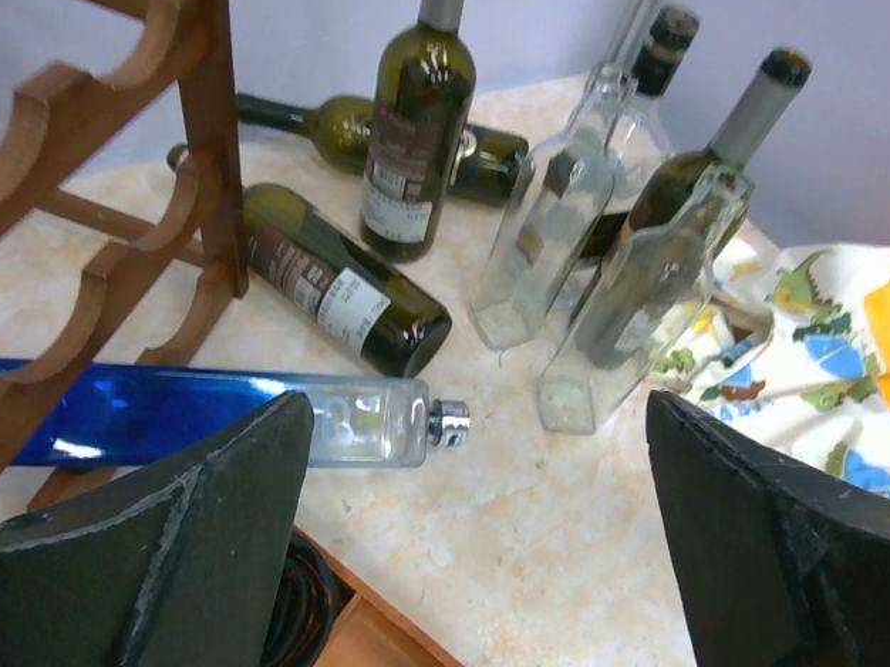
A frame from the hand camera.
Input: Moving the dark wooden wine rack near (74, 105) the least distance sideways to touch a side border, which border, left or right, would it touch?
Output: Left.
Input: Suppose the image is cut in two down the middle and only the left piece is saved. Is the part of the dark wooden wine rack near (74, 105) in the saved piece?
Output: Yes.
